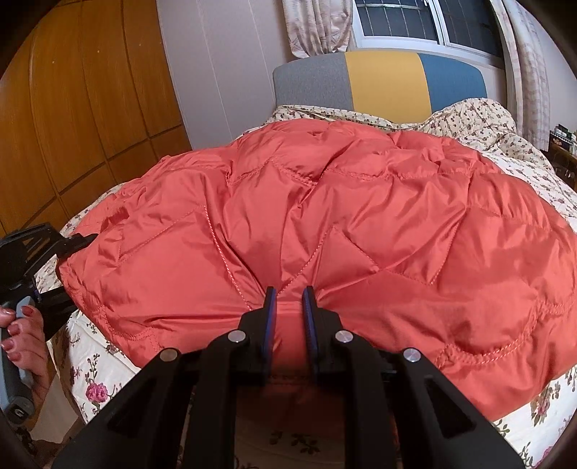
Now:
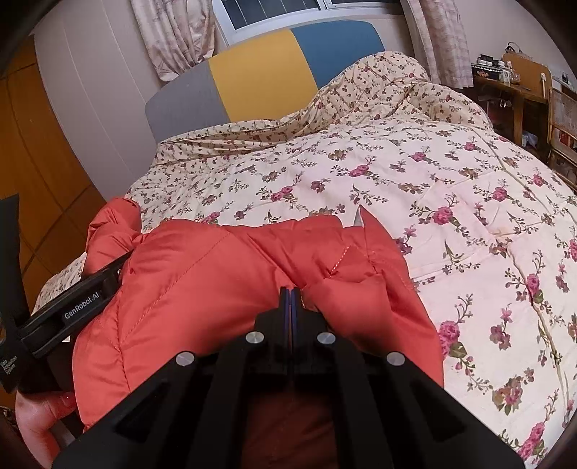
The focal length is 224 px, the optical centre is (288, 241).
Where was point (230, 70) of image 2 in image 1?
[364, 69]
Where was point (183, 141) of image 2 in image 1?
[306, 111]
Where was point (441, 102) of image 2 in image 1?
[524, 153]
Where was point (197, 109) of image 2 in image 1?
[326, 90]
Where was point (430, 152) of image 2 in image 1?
[524, 170]
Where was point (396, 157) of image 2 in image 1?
[506, 165]
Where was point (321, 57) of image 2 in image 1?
[439, 86]
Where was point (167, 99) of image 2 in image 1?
[299, 72]
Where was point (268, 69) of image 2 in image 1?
[396, 80]
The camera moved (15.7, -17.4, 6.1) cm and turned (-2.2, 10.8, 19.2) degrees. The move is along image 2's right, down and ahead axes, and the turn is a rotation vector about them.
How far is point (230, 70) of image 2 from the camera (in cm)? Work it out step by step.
In image 1: (364, 69)
Lens distortion: too large to triangulate
Depth by eye ≈ 69.0 cm
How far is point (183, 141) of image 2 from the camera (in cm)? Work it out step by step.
In image 1: (306, 111)
Lens distortion: too large to triangulate
Depth by eye ≈ 80.4 cm
